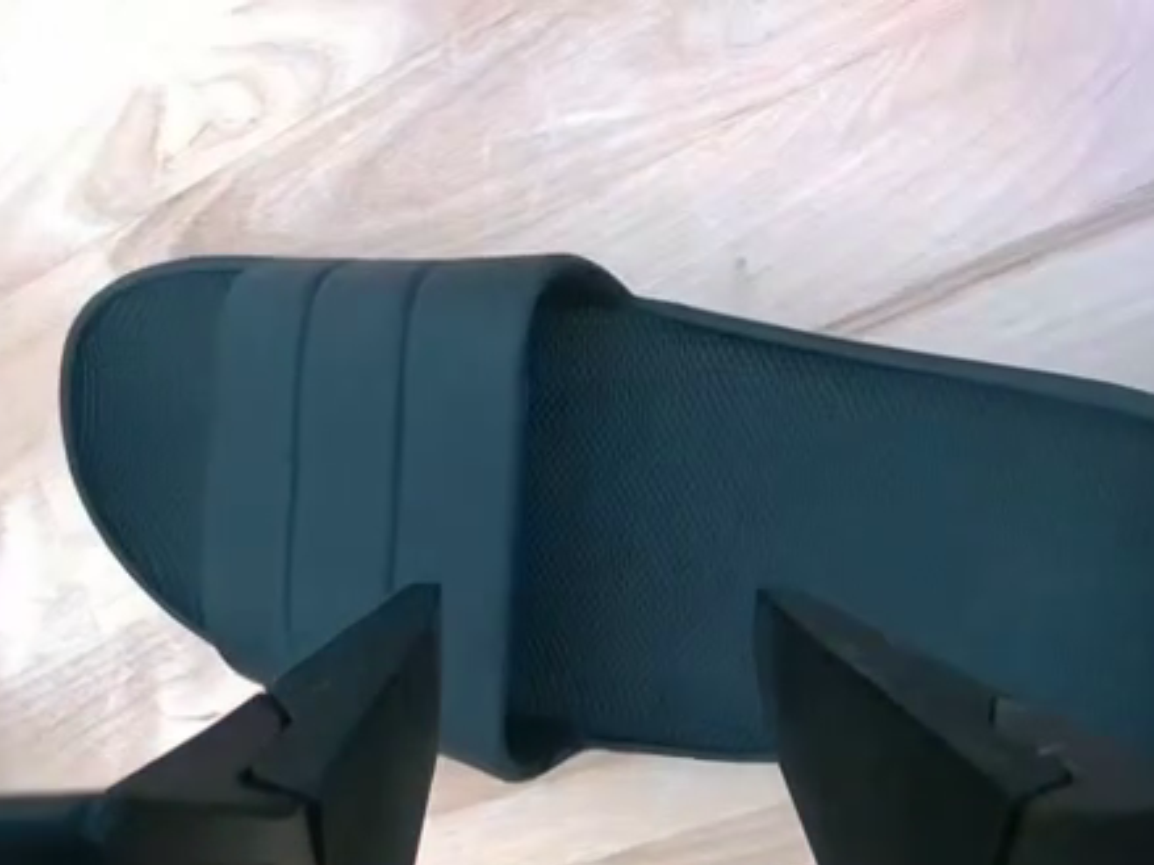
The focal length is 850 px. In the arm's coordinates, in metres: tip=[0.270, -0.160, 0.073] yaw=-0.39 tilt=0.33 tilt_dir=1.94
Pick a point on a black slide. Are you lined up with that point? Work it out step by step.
Black slide: at (684, 514)
Where the gripper would land: (659, 536)
Error right in the image ~ 0.004 m
Error up in the image ~ 0.005 m
Image right, in the arm's axes = (cos(yaw), sin(yaw)) = (cos(-0.39), sin(-0.39)) = (0.925, -0.380)
Image up, in the arm's axes = (-sin(yaw), cos(yaw)) = (0.380, 0.925)
Move = error right * image right + error up * image up = 0.004 * (0.925, -0.380) + 0.005 * (0.380, 0.925) = (0.006, 0.003) m
Goal = tip + move = (0.270, -0.160) + (0.006, 0.003) = (0.276, -0.157) m
Length of the move = sqrt(0.006**2 + 0.003**2) = 0.007 m
Lined up (within 0.02 m)? 0.007 < 0.02, so yes
